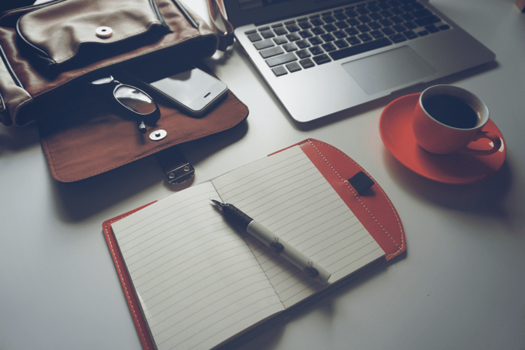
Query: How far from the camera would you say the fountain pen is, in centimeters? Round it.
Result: Approximately 30cm.
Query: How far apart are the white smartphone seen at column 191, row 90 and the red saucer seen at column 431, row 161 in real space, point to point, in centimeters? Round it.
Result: Approximately 26cm.
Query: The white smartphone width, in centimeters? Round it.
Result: Approximately 5cm.
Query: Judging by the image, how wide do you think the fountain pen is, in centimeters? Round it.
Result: Approximately 1cm.
